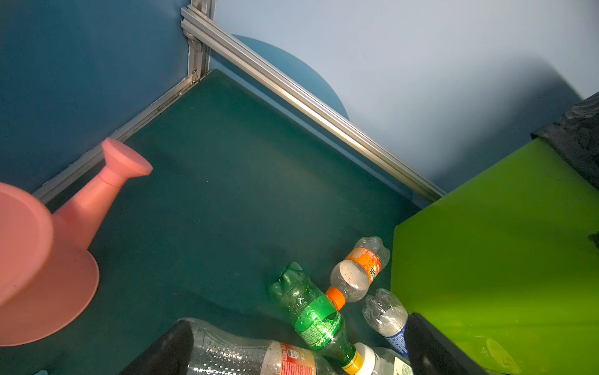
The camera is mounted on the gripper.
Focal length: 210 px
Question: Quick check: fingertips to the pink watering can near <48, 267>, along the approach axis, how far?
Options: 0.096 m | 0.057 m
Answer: 0.057 m

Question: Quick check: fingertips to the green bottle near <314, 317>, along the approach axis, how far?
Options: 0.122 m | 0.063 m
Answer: 0.122 m

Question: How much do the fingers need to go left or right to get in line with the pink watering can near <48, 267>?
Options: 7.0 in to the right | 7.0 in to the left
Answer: 7.0 in to the left

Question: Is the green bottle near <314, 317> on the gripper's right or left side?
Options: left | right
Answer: right

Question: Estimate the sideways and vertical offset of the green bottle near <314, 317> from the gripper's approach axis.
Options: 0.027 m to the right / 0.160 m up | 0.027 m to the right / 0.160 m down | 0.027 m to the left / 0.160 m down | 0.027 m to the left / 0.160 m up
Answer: 0.027 m to the right / 0.160 m down

